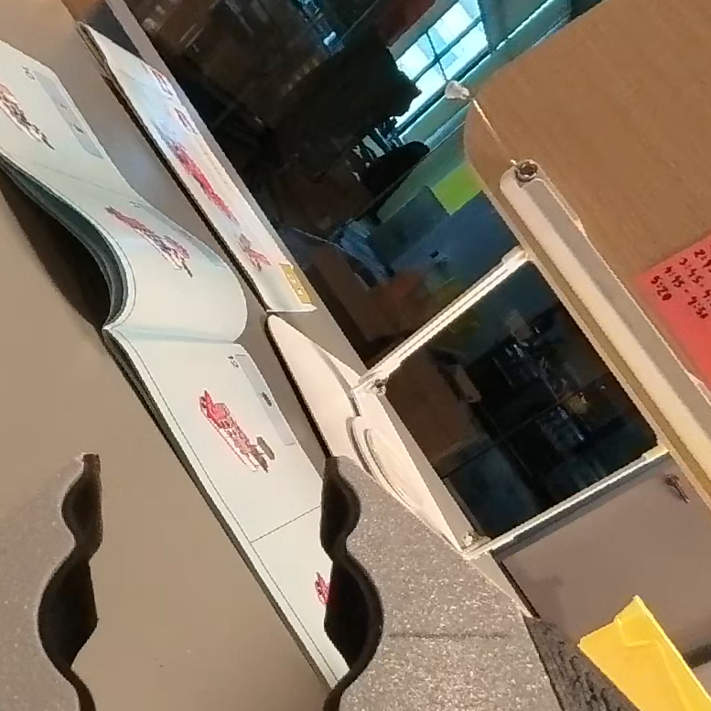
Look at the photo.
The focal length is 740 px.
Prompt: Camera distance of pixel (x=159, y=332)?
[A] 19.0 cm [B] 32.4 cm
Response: [B]

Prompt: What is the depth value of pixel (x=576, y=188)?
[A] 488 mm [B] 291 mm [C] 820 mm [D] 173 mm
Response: [A]

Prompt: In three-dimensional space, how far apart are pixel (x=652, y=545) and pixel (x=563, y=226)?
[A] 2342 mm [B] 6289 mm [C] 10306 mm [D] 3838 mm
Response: [D]

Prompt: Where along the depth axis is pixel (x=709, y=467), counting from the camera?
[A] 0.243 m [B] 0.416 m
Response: [B]

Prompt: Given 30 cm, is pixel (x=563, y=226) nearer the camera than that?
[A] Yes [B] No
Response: [B]

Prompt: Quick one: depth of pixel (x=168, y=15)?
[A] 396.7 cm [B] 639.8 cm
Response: [A]

